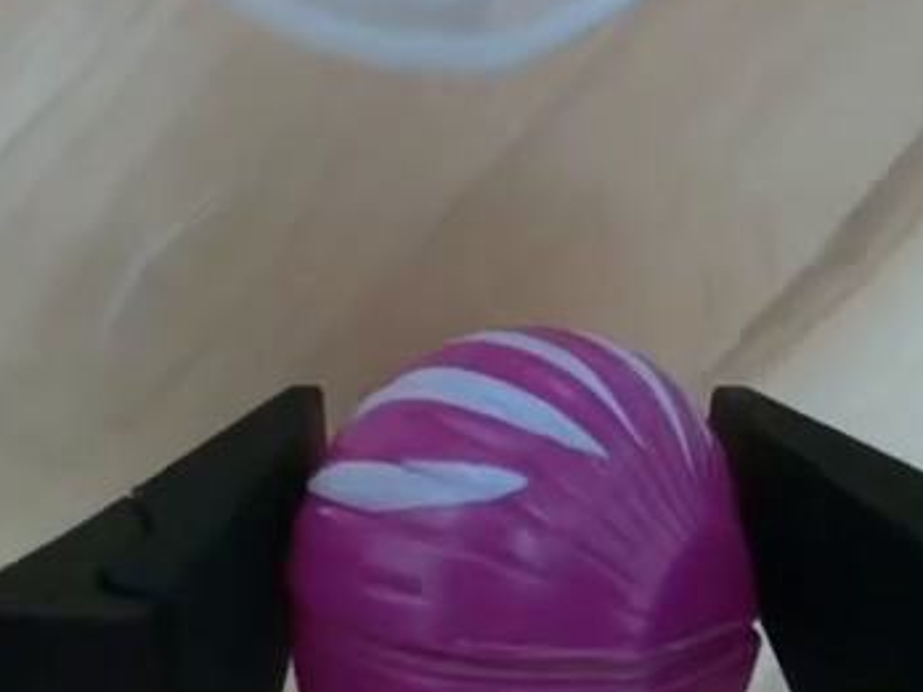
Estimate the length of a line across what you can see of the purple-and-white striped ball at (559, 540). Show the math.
Physical size: about 4.4 cm
Edges: (298, 540), (743, 540)
Size in the image = 743 - 298 = 445 px
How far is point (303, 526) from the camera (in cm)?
8.4
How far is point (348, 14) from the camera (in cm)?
11.1
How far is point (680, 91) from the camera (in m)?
0.123
